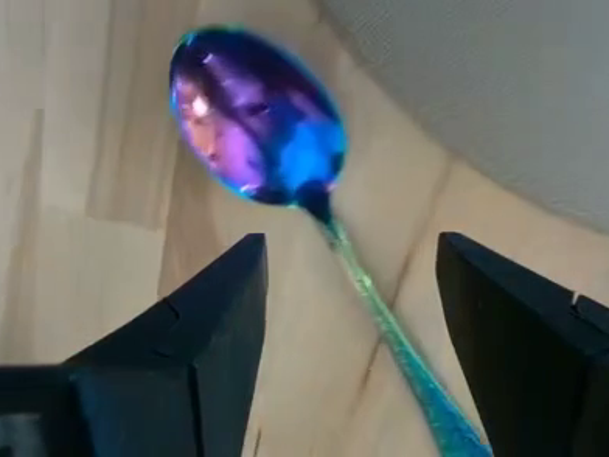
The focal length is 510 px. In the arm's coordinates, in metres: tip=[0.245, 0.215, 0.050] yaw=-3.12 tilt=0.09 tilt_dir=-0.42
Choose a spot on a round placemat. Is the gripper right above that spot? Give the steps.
Round placemat: pixel (567, 53)
Spot straight below the gripper: (363, 160)
Gap right in the image ≈ 0.064 m
Gap up in the image ≈ 0.038 m
Image right, in the arm's axes = (cos(yaw), sin(yaw)) = (cos(-3.12), sin(-3.12)) = (-1.000, -0.022)
Image up, in the arm's axes = (-sin(yaw), cos(yaw)) = (0.022, -1.000)
Move = gap right × image right + gap up × image up = 0.064 × (-1.000, -0.022) + 0.038 × (0.022, -1.000) = (-0.063, -0.039) m
New position = tip + move = (0.245, 0.215) + (-0.063, -0.039) = (0.182, 0.176) m
Distance to move = √((-0.063)² + (-0.039)²) = 0.074 m
Lined up (within 0.02 m)? 0.074 ≥ 0.02, so no
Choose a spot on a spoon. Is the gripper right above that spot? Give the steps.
Spoon: pixel (254, 115)
Spot straight below the gripper: (363, 160)
Gap right in the image ≈ -0.034 m
Gap up in the image ≈ 0.020 m
Image right, in the arm's axes = (cos(yaw), sin(yaw)) = (cos(-3.12), sin(-3.12)) = (-1.000, -0.022)
Image up, in the arm's axes = (-sin(yaw), cos(yaw)) = (0.022, -1.000)
Move = gap right × image right + gap up × image up = -0.034 × (-1.000, -0.022) + 0.020 × (0.022, -1.000) = (0.034, -0.019) m
New position = tip + move = (0.245, 0.215) + (0.034, -0.019) = (0.279, 0.196) m
Distance to move = √(0.034² + (-0.019)²) = 0.039 m
Lined up (within 0.02 m)? 0.039 ≥ 0.02, so no
